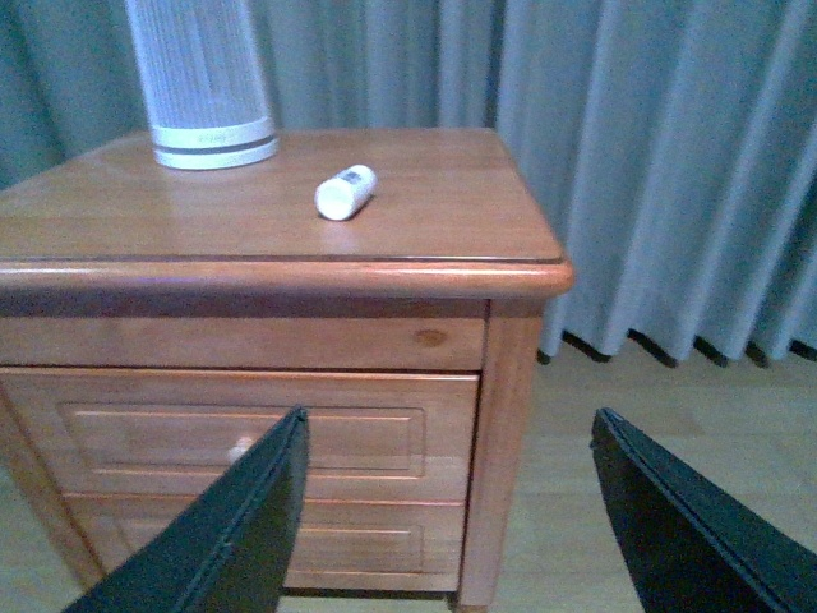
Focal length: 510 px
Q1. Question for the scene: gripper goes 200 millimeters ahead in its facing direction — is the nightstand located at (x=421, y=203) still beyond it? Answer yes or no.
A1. Yes.

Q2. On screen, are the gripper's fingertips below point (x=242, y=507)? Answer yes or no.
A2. No.

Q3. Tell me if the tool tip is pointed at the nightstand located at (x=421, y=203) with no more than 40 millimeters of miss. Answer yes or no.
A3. No.

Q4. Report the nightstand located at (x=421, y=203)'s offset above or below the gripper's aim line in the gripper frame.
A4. Down by 61 millimeters.

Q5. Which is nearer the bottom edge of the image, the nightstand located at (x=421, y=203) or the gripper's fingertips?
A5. The gripper's fingertips.

